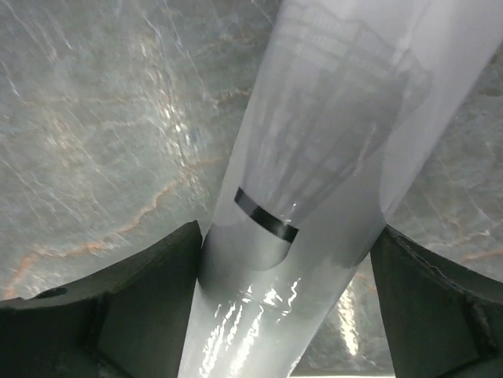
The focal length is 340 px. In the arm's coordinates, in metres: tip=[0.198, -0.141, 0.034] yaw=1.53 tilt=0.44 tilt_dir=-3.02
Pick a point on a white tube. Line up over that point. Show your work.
White tube: pixel (372, 64)
Spot straight below the gripper: (285, 228)
Gap right in the picture ~ 0.027 m
Gap up in the picture ~ 0.071 m
Picture right, in the arm's axes = (cos(yaw), sin(yaw)) = (cos(1.53), sin(1.53)) = (0.041, 0.999)
Picture up, in the arm's axes = (-sin(yaw), cos(yaw)) = (-0.999, 0.041)
Move = gap right * picture right + gap up * picture up = 0.027 * (0.041, 0.999) + 0.071 * (-0.999, 0.041) = (-0.070, 0.030) m
Goal = tip + move = (0.198, -0.141) + (-0.070, 0.030) = (0.128, -0.111) m
Length of the move = sqrt((-0.070)**2 + 0.030**2) = 0.076 m
Lined up to begin with (within 0.02 m)? 0.076 >= 0.02, so no
